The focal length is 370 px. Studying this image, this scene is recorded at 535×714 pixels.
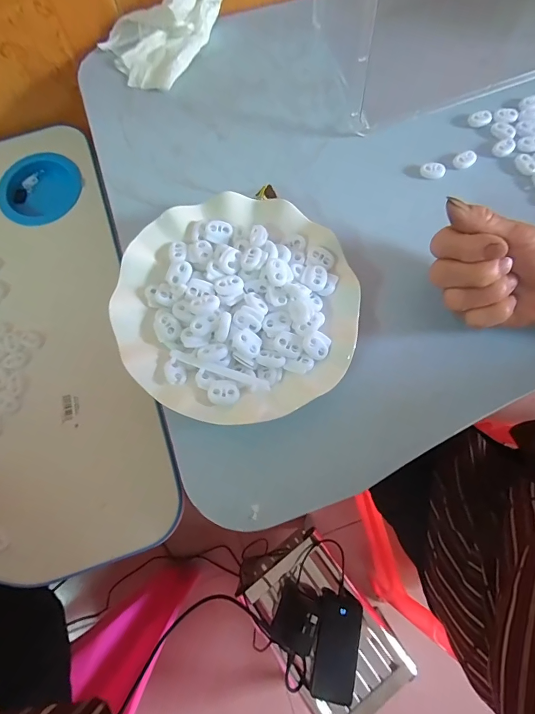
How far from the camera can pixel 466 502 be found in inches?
15.87

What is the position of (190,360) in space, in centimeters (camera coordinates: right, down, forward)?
(-5.6, 0.1, 26.4)

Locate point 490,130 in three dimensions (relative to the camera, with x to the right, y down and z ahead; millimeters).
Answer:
(214, -219, 347)

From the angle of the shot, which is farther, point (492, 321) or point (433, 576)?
point (433, 576)

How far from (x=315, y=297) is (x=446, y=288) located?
9.3 cm

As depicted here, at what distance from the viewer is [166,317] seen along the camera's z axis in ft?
0.884

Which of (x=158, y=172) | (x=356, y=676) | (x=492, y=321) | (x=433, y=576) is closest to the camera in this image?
(x=492, y=321)

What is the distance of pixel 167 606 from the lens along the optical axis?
0.708 m

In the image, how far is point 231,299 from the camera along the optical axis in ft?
0.889

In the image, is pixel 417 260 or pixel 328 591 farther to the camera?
pixel 328 591

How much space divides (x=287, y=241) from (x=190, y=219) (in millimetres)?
82

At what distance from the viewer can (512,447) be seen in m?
0.460

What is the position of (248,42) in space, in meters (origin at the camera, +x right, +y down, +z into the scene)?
(-0.020, -0.322, 0.364)

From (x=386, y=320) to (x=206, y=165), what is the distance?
8.50 inches

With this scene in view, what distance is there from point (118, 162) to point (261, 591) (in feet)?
2.458

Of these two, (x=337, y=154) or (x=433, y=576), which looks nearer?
(x=337, y=154)

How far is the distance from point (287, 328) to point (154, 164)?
208mm

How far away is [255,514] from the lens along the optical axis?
25.8 centimetres

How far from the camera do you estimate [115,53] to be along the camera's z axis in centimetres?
35.8

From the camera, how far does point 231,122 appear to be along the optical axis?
0.347 meters

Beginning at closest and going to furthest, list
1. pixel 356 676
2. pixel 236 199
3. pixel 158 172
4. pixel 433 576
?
1. pixel 236 199
2. pixel 158 172
3. pixel 433 576
4. pixel 356 676

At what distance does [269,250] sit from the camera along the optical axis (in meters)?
0.278

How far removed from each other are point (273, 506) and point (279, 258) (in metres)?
0.180
